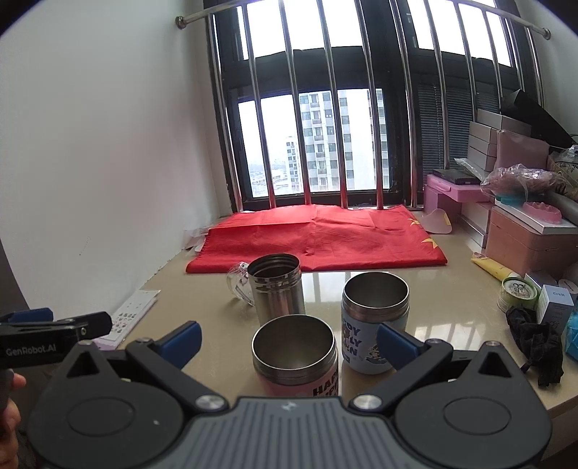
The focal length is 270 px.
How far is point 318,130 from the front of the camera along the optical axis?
88.2 centimetres

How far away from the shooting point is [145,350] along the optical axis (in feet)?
0.255

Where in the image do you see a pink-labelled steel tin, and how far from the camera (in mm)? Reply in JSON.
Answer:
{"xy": [294, 355], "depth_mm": 283}

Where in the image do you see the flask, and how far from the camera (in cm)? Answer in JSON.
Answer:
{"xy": [276, 285], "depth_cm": 30.1}

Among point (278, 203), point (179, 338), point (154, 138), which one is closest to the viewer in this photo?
point (179, 338)

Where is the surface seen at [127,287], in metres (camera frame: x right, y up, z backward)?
(-0.409, -0.071, -0.575)

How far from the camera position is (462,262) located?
1.777 ft

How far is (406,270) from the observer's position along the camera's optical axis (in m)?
0.550

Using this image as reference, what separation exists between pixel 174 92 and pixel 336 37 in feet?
2.042

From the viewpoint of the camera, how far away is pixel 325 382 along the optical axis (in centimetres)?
22.6

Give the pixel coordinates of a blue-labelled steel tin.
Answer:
[374, 318]

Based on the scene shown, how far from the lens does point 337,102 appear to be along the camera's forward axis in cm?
78.5

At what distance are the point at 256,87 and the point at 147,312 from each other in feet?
2.582

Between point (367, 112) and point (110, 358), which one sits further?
point (367, 112)

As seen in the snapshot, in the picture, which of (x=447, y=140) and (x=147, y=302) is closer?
(x=147, y=302)

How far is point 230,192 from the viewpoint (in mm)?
1081

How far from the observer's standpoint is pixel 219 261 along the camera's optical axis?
682 mm

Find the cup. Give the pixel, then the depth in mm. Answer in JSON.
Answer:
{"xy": [240, 285], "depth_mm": 483}

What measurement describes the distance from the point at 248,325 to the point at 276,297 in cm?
17.0

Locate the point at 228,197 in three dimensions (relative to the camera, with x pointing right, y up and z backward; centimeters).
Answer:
(-27.0, 26.3, -109.8)

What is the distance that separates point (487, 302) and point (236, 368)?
1.495 ft
